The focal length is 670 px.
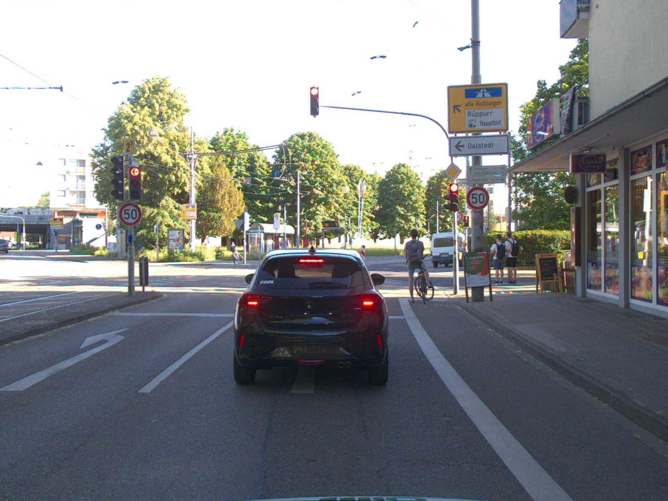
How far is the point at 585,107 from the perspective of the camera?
17.4 metres

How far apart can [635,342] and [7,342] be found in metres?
8.84

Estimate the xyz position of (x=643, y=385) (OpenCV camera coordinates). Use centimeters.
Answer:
(311, 130, 676)

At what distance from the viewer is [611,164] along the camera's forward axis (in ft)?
49.1

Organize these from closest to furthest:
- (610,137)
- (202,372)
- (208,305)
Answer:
1. (202,372)
2. (610,137)
3. (208,305)

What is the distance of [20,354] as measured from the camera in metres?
9.06

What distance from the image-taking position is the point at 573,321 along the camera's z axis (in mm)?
11822

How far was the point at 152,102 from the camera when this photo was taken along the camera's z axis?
58.1 m

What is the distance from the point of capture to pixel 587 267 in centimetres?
1670

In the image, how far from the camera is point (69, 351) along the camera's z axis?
9.28m

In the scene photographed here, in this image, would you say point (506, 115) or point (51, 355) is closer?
point (51, 355)

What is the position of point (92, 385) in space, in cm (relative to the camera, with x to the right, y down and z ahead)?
(-256, 137, 718)

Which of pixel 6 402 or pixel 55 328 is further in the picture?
pixel 55 328

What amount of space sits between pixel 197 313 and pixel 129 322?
1.82m

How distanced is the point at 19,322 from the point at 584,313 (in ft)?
33.7

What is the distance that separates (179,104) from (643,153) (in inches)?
2008

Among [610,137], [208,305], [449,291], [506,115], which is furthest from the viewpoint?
[449,291]

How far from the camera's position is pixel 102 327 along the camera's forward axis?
12.1m

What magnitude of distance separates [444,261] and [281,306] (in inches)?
1538

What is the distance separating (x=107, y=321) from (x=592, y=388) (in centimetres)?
911

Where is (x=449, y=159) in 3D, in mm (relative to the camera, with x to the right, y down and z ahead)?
(3540, -2650, 20639)

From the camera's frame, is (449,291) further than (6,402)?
Yes

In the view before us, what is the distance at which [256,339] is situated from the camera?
705cm
